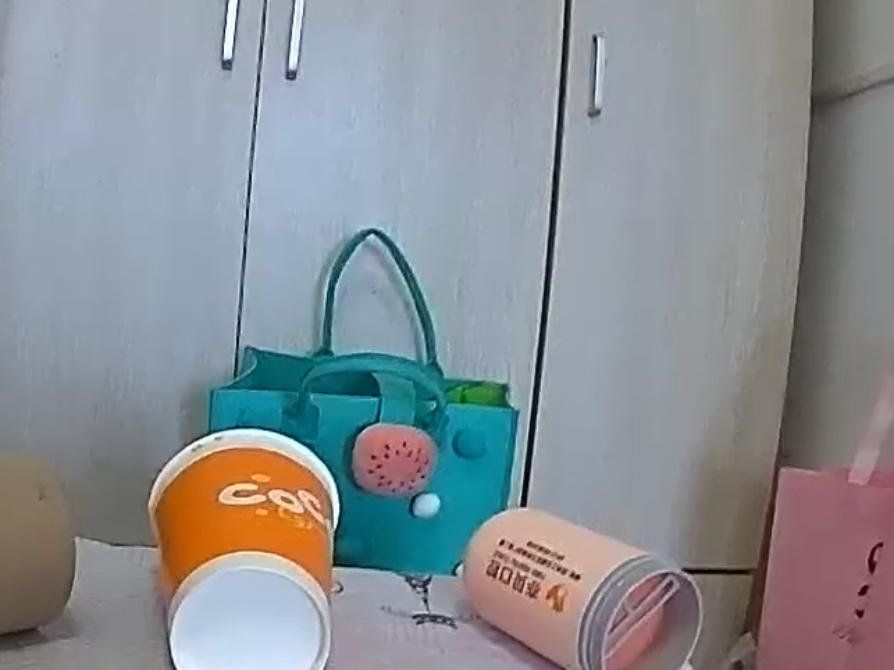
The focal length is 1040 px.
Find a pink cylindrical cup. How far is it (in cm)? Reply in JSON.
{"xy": [577, 602], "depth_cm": 41.0}
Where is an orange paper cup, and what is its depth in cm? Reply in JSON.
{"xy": [246, 588], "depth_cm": 36.6}
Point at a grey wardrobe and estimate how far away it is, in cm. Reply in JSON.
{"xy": [376, 60], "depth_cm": 108.7}
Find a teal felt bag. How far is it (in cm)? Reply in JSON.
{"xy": [369, 428], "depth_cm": 94.5}
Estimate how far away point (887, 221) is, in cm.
103.2
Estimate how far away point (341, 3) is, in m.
1.069
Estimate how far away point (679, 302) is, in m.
1.185
